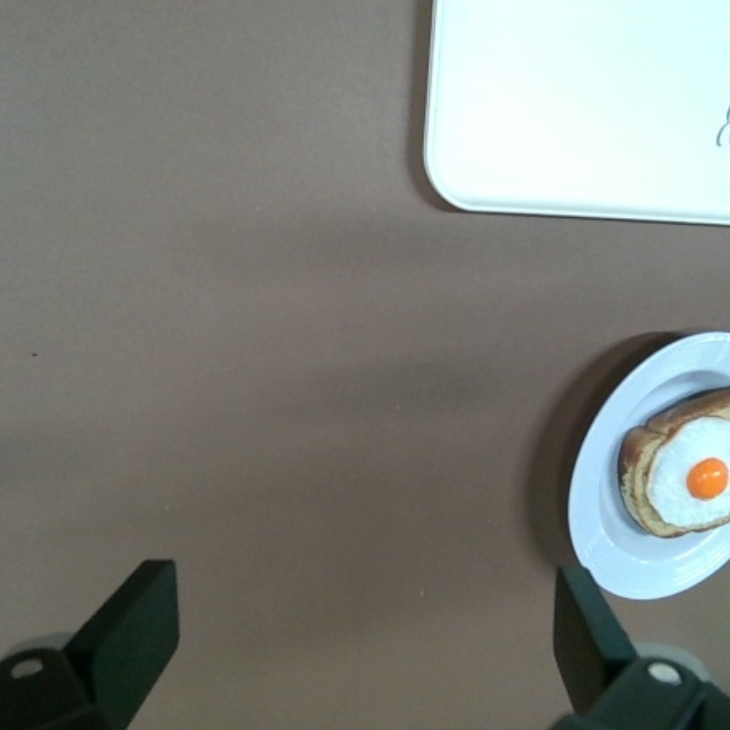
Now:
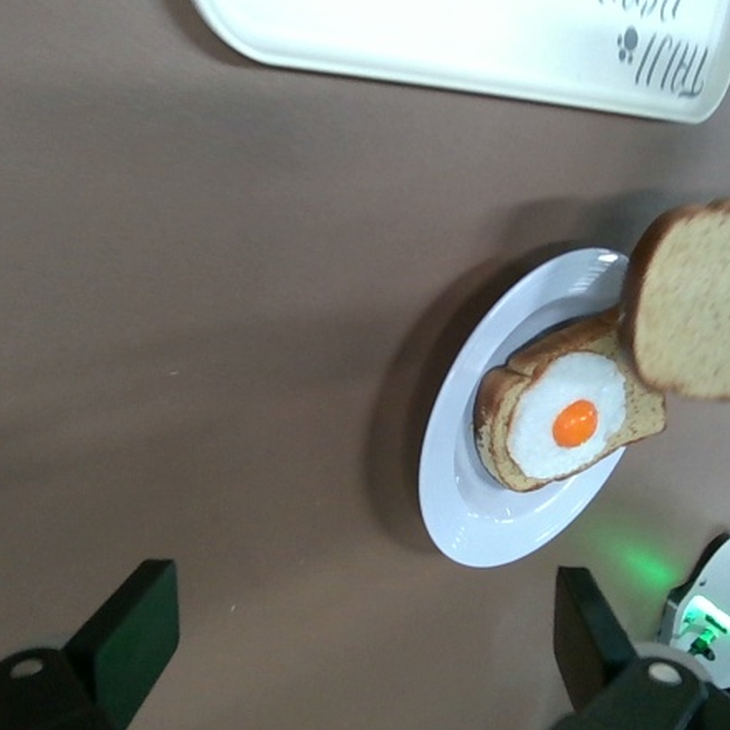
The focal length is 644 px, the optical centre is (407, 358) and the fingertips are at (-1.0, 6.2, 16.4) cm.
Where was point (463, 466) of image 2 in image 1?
[608, 508]
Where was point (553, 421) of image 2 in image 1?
[687, 474]
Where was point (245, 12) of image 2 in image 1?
[460, 179]
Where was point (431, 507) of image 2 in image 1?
[578, 534]
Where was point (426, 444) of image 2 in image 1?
[574, 482]
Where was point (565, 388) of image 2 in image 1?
[697, 446]
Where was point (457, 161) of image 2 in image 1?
[604, 266]
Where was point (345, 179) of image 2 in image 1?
[518, 280]
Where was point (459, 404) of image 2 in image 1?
[602, 454]
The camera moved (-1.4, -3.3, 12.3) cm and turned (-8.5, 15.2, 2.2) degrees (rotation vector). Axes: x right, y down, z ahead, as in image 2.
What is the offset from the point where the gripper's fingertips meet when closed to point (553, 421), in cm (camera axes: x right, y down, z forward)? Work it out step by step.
Same point in image 1: (687, 474)
Lens distortion: small
Without the rotation = (687, 474) rotated by (8.5, -15.2, -2.2) degrees = (500, 365)
Parallax in y = 365 - 421 = -56 px
Pixels from centre = 365 - 358 = 7 px
Depth = (focal length * move down - pixels from centre * move ahead) / parallax = (644 * (-3.3) - 7 * 12.3) / (-56) = (-2125.2 - 86.1) / (-56) = -2211.3 / (-56) = 39.5 cm
Right of the camera = (x - centre x) * depth / focal length = (553 - 407) * 39.5 / 644 = 9.0 cm
Down from the camera = (y - centre y) * depth / focal length = (421 - 358) * 39.5 / 644 = 3.9 cm
Offset = (right, down, depth) - fingertips = (9.0, 3.9, 39.5) - (-1.0, 6.2, 16.4) = (10.0, -2.3, 23.1) cm
Between the fingers? no
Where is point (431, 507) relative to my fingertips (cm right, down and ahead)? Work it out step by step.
Same point in image 1: (578, 534)
Lens distortion: small
Without the rotation = (578, 534) rotated by (8.5, -15.2, -2.2) degrees = (405, 427)
Parallax in y = 427 - 507 = -80 px
Pixels from centre = 427 - 358 = 69 px
Depth = (focal length * move down - pixels from centre * move ahead) / parallax = (644 * (-3.3) - 69 * 12.3) / (-80) = (-2125.2 - 848.7) / (-80) = -2973.9 / (-80) = 37.2 cm
Right of the camera = (x - centre x) * depth / focal length = (431 - 407) * 37.2 / 644 = 1.4 cm
Down from the camera = (y - centre y) * depth / focal length = (507 - 358) * 37.2 / 644 = 8.6 cm
Offset = (right, down, depth) - fingertips = (1.4, 8.6, 37.2) - (-1.0, 6.2, 16.4) = (2.4, 2.4, 20.8) cm
Between the fingers? no
